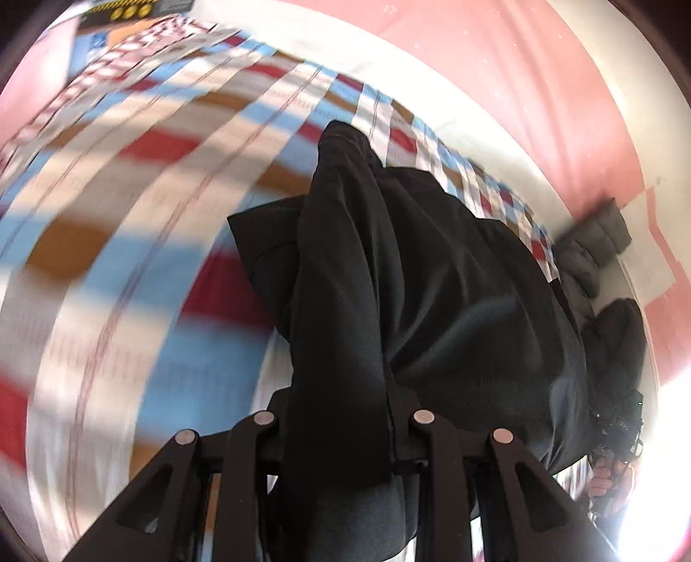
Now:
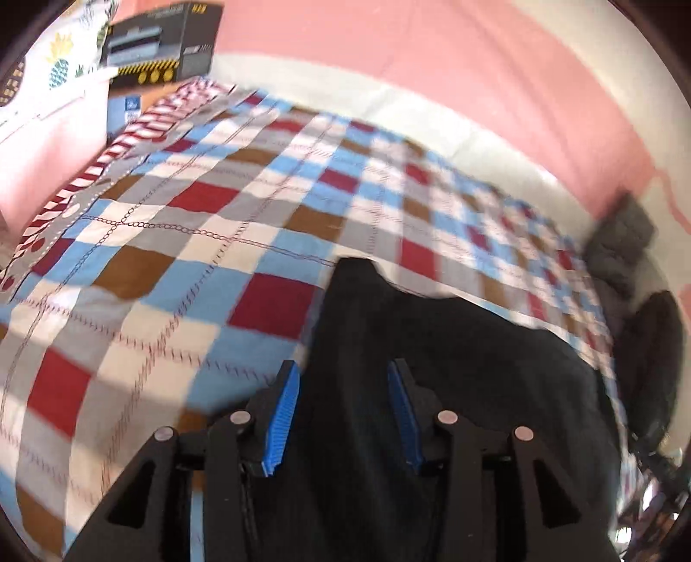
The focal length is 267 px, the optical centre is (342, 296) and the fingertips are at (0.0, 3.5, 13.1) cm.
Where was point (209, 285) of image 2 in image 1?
[158, 262]
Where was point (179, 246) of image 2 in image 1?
[123, 209]
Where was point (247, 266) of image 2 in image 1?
[205, 236]
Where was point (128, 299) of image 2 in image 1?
[63, 285]
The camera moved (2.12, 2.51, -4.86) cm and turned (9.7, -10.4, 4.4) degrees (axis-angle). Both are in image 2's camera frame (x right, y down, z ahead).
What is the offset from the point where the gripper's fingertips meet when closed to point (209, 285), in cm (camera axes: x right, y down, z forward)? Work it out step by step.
In image 1: (158, 262)
Lens distortion: significant, but it mostly cancels in the depth
Corrected for the turn = (158, 262) rotated by (-9.7, 10.4, -4.4) degrees = (222, 320)
Parallax in y = 320 − 285 = 35 px
Pixels from centre = 320 − 296 = 24 px
Depth = (focal length × move down − pixels from centre × move ahead) / parallax = (267 × 2.51 − 24 × (-4.86)) / 35 = (670.17 − (-116.64)) / 35 = 786.81 / 35 = 22.5 cm
Right of the camera ≈ -12.3 cm
Down from the camera ≈ -1.0 cm
From the fingertips = (right, down, depth) − fingertips = (-12.3, -1.0, 22.5) − (0.0, 3.5, 13.1) = (-12.3, -4.5, 9.4) cm
Between the fingers? no
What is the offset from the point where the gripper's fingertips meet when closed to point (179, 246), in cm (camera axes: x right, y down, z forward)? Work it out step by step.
In image 1: (123, 209)
Lens distortion: too large to triangulate
Estimated depth ≈ 24.5 cm
Right of the camera ≈ -17.5 cm
Down from the camera ≈ -5.5 cm
From the fingertips = (right, down, depth) − fingertips = (-17.5, -5.5, 24.5) − (0.0, 3.5, 13.1) = (-17.5, -9.0, 11.4) cm
Between the fingers? no
